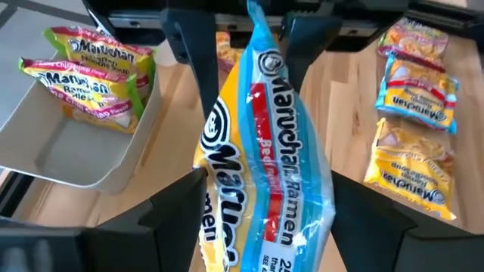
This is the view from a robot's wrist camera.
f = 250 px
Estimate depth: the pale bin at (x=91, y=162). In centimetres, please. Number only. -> 35.4
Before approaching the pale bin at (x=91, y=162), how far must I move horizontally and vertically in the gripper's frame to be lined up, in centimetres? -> 23.2 left; 9.9 down
